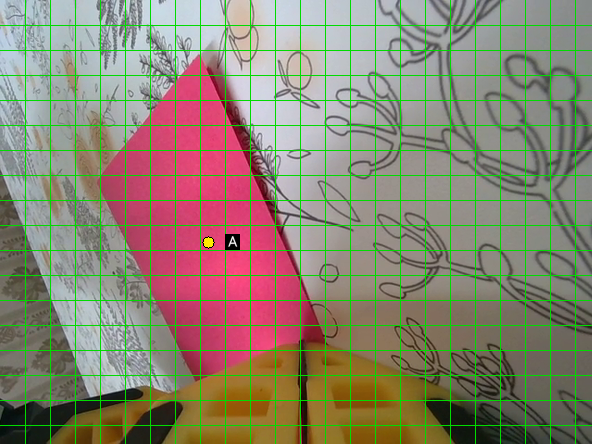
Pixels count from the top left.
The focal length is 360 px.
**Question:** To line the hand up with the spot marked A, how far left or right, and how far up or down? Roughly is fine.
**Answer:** left by 3 centimetres, up by 2 centimetres

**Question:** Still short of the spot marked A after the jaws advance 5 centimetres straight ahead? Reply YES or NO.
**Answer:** NO

